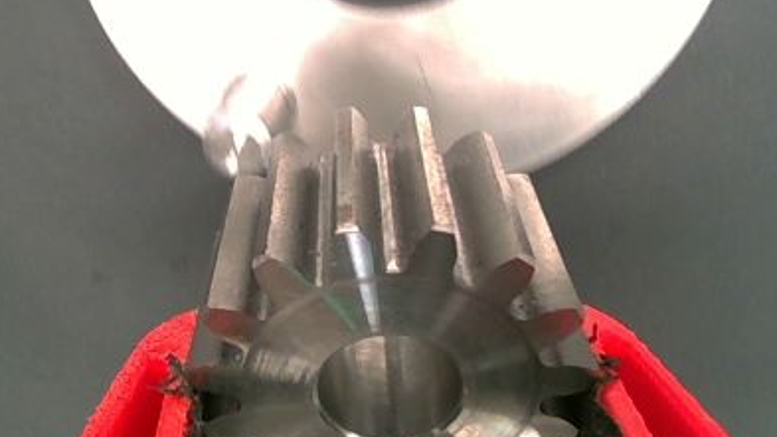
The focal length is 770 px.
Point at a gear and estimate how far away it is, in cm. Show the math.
Location: (390, 347)
Edge pixels: (214, 270), (594, 359)
Span in pixels = √((594 − 214)² + (359 − 270)²) = 390 px
True span ≈ 4.0 cm
Depth = focal length × true span / span in pixels = 770 × 4.0 / 390 = 7.9 cm
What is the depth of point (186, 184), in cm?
18.8
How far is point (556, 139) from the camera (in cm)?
16.4
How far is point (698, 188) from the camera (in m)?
0.173
